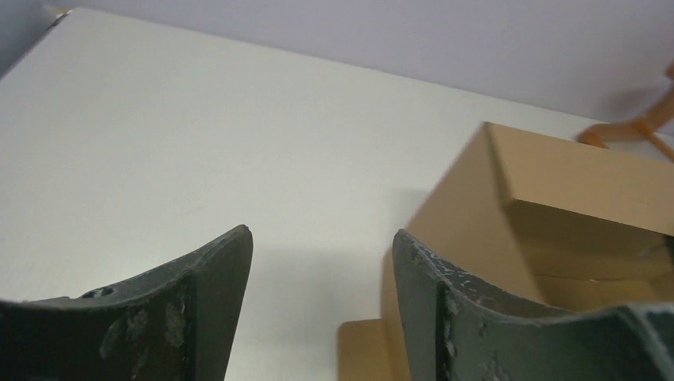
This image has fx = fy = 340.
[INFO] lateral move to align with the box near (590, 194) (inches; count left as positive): -6.1
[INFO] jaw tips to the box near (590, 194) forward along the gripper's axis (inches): 1.8
